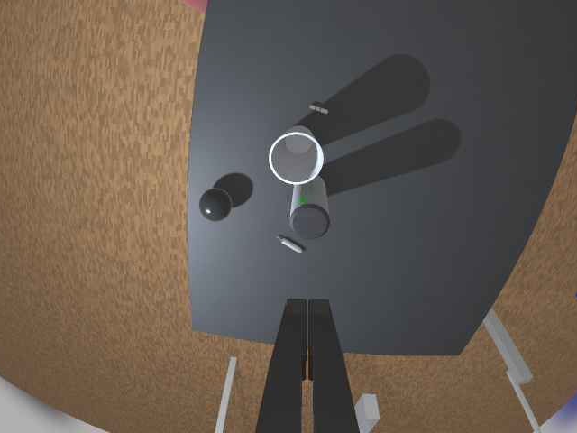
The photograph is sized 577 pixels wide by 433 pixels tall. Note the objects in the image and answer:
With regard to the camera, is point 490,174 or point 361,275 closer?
point 490,174

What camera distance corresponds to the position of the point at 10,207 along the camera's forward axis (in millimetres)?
1614

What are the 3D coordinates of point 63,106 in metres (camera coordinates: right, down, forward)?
(-1.229, -0.582, 1.302)

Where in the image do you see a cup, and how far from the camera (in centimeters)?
(296, 156), 48.3 centimeters

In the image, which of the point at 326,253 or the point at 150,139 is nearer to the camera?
the point at 326,253

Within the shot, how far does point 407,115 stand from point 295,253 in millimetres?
319

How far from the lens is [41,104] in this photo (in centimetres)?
129.3

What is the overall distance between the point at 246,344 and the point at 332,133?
181.0cm

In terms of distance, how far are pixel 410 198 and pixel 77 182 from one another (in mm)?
1745

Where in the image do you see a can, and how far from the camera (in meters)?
[309, 209], 0.393 meters

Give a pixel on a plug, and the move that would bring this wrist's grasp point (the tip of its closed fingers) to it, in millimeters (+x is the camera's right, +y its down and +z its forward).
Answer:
[330, 113], offset (55, -201, 324)

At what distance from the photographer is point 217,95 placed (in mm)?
461

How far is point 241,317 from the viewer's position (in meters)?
0.669

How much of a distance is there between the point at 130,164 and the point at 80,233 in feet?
2.139

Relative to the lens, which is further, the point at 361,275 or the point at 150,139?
the point at 150,139

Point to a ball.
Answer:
[215, 205]

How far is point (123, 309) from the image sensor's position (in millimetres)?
1909

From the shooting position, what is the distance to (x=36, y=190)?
1.537 metres

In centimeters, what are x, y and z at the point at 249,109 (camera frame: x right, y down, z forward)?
(-6.4, -16.9, 46.9)

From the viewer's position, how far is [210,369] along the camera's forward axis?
212.8cm

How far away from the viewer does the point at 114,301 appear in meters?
1.883
